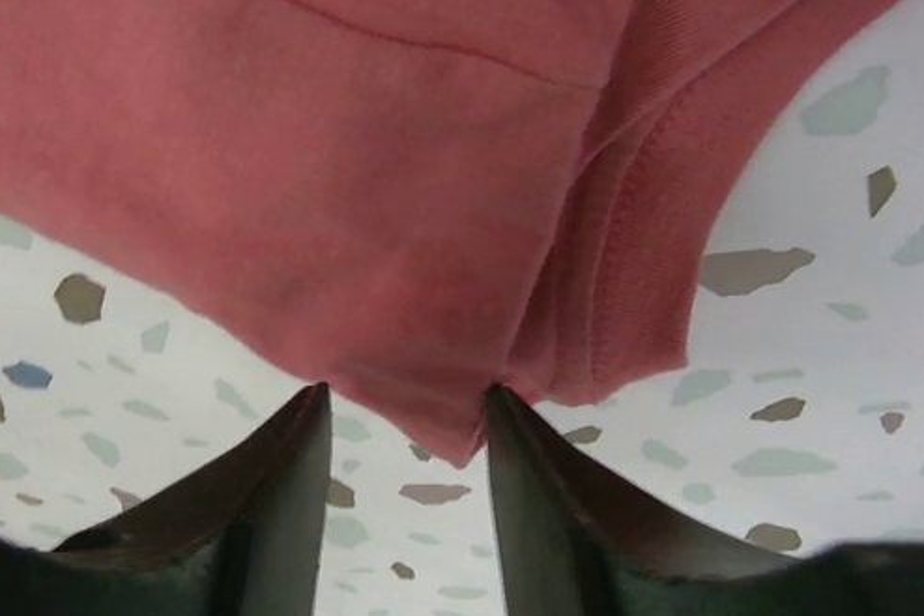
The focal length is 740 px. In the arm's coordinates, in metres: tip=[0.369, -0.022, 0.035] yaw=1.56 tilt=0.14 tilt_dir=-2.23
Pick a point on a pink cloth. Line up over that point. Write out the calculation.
Pink cloth: at (421, 111)
Going straight down, the gripper lands at: (417, 324)
Gap right in the image ≈ -0.001 m
Gap up in the image ≈ 0.048 m
Image right, in the arm's axes = (cos(yaw), sin(yaw)) = (cos(1.56), sin(1.56)) = (0.011, 1.000)
Image up, in the arm's axes = (-sin(yaw), cos(yaw)) = (-1.000, 0.011)
Move = gap right × image right + gap up × image up = -0.001 × (0.011, 1.000) + 0.048 × (-1.000, 0.011) = (-0.048, 0.000) m
Target = tip + move = (0.369, -0.022) + (-0.048, 0.000) = (0.321, -0.022) m
Length of the move = √((-0.048)² + 0.000²) = 0.048 m
Lined up before the move (within 0.02 m)? 0.048 ≥ 0.02, so no
